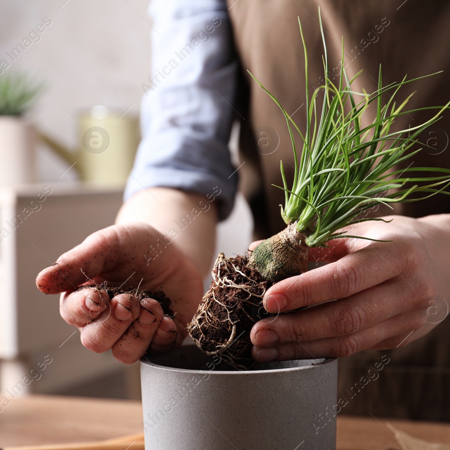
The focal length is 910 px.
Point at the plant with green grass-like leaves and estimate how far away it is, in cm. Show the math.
Location: (323, 197)
Edge pixels: (202, 348), (429, 75)
Size in the image = sqrt((429 - 202)**2 + (348 - 75)**2) = 355 px
Real size ~ 20.9 cm
Depth = focal length * real size / size in the image = 910 * 20.9 / 355 = 53.6 cm
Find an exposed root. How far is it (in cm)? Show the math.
Location: (230, 311)
Edge pixels: (223, 358), (240, 256)
Size in the image = sqrt((240 - 223)**2 + (358 - 256)**2) = 103 px
Real size ~ 6.2 cm
Depth = focal length * real size / size in the image = 910 * 6.2 / 103 = 54.8 cm
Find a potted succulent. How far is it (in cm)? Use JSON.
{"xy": [1, 133], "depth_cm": 133.4}
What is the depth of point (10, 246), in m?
1.196
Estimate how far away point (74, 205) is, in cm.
133.1
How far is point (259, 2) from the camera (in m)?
0.812
